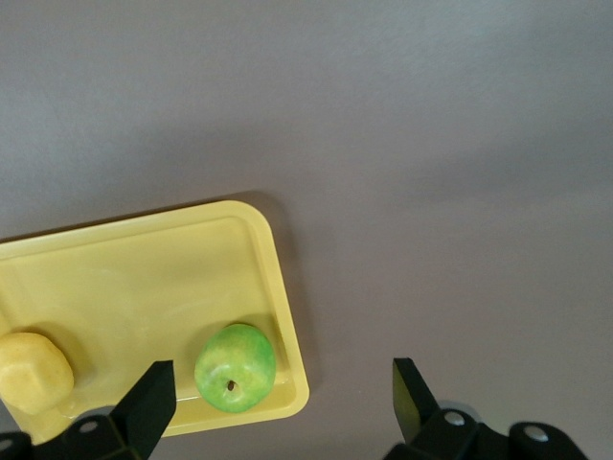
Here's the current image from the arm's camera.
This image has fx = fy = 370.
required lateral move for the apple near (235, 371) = Left.
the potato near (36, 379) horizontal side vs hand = Left.
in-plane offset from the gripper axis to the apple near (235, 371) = 56 mm left, 90 mm down.
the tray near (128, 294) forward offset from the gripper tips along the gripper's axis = 226 mm.
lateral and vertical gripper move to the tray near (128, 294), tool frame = 178 mm left, 33 mm down.
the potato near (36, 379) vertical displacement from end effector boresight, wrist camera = 117 mm down.
